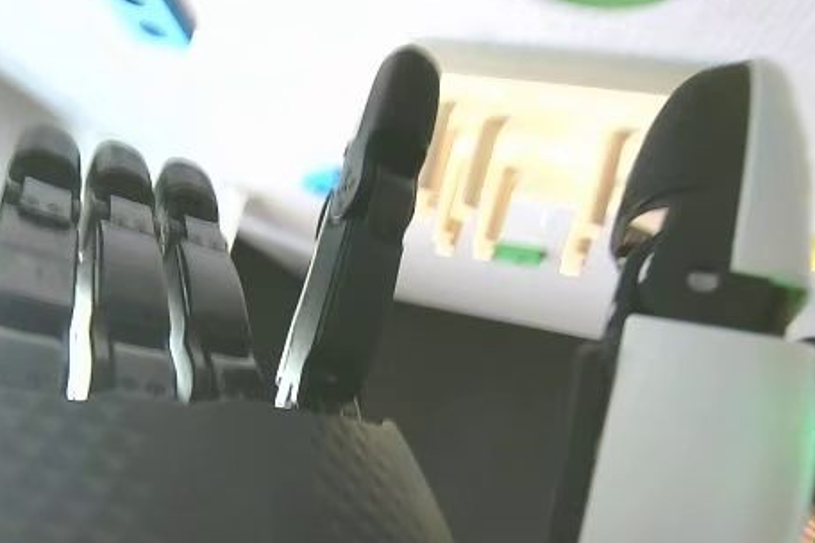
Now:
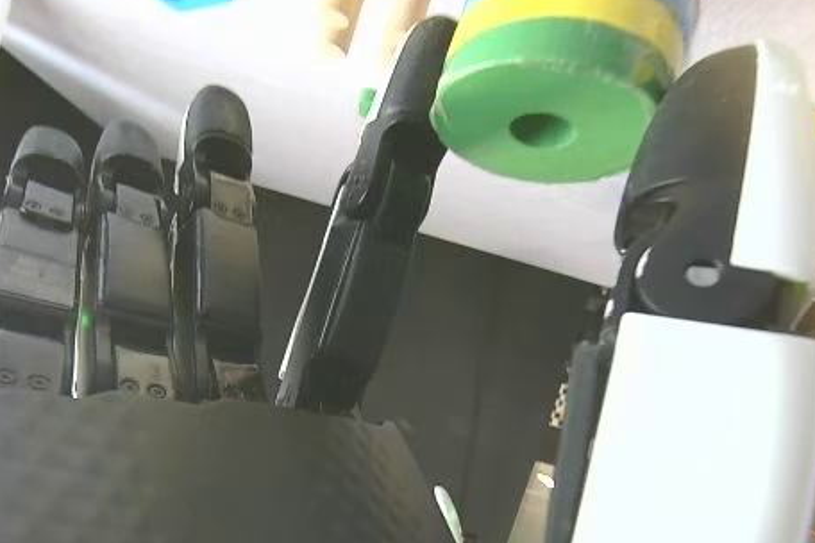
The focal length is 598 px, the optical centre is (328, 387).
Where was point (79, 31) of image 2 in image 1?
[283, 216]
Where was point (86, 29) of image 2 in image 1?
[288, 216]
